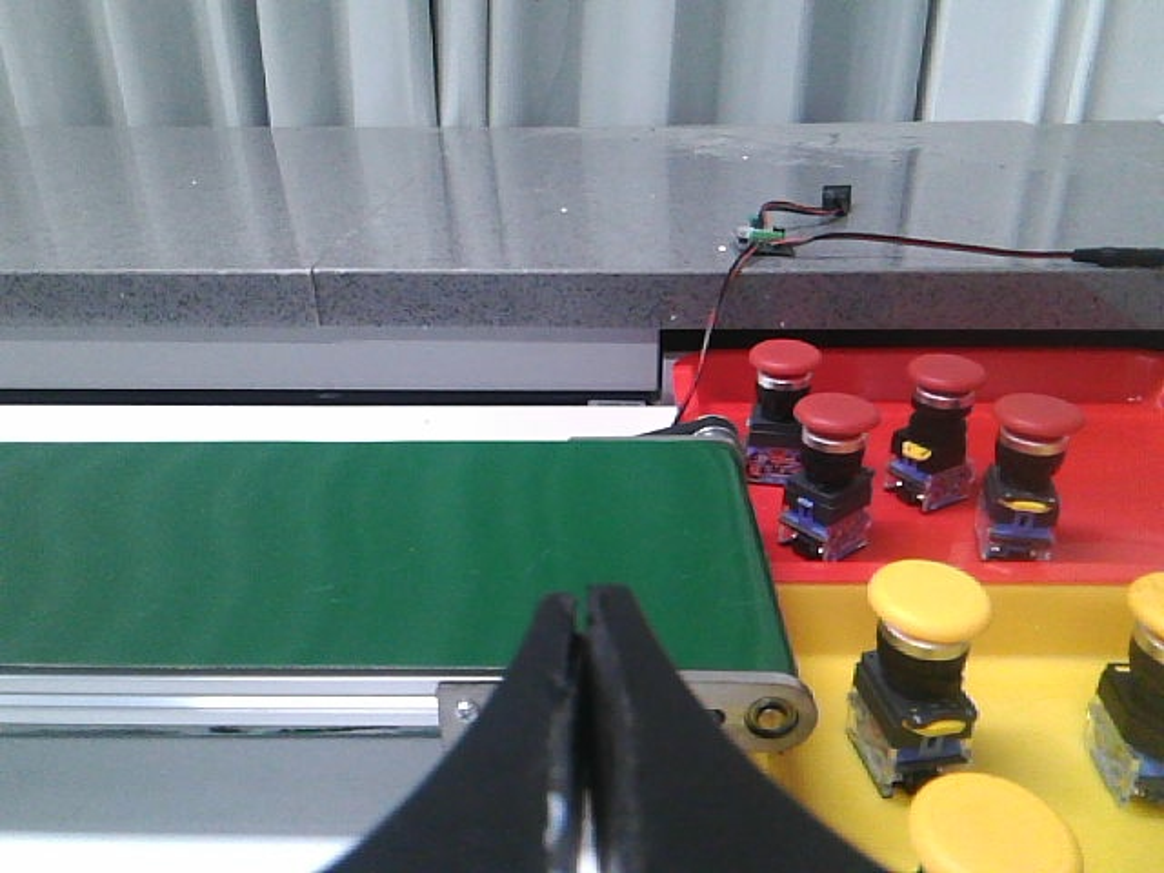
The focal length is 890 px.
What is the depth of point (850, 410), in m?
0.406
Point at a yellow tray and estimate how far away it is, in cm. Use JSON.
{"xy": [1037, 662], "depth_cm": 36.5}
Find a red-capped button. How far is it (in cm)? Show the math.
Pixel: (782, 359)
Endpoints: (750, 359), (821, 359)
Apparent size = 821 - 750 = 71 px
True size ≈ 3.6 cm
Depth = focal length × true size / apparent size = 890 × 3.6 / 71 = 45.1 cm
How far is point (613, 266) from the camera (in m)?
0.558
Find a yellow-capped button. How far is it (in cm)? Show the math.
Pixel: (975, 822)
Endpoints: (910, 822), (1064, 822)
Apparent size = 1064 - 910 = 154 px
True size ≈ 3.5 cm
Depth = focal length × true size / apparent size = 890 × 3.5 / 154 = 20.2 cm
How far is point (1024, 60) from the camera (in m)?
1.055
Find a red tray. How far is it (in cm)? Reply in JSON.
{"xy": [1110, 482], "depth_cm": 49.1}
